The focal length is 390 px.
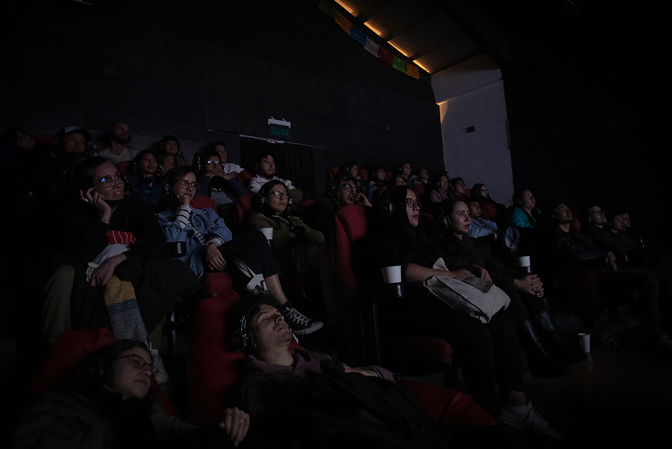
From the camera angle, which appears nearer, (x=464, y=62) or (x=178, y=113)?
(x=178, y=113)

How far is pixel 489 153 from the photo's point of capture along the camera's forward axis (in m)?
7.33

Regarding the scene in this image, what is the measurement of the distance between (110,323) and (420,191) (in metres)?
4.59

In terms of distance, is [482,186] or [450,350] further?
[482,186]

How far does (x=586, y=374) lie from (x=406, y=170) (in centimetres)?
444

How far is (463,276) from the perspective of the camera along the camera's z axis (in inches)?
74.3

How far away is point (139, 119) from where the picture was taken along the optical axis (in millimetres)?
4387

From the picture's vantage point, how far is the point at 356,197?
11.4ft

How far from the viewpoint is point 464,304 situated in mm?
1631

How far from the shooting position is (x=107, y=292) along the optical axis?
5.54ft

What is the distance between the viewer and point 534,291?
7.73 feet

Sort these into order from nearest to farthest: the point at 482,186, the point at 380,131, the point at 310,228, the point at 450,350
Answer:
1. the point at 450,350
2. the point at 310,228
3. the point at 482,186
4. the point at 380,131

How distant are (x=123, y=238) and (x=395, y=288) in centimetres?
138

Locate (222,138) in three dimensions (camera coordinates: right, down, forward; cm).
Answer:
(-145, -110, 504)

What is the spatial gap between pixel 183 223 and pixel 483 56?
706 centimetres

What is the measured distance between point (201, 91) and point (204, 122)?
394 millimetres

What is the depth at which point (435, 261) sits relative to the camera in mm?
2105

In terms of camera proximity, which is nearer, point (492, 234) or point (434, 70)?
point (492, 234)

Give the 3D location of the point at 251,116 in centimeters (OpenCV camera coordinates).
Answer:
(-114, -147, 537)

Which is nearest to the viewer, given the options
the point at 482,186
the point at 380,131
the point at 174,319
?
the point at 174,319

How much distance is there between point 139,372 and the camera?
50.4 inches

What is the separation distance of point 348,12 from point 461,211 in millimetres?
5698

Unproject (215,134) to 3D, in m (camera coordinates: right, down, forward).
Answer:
(-1.52, -1.13, 4.98)
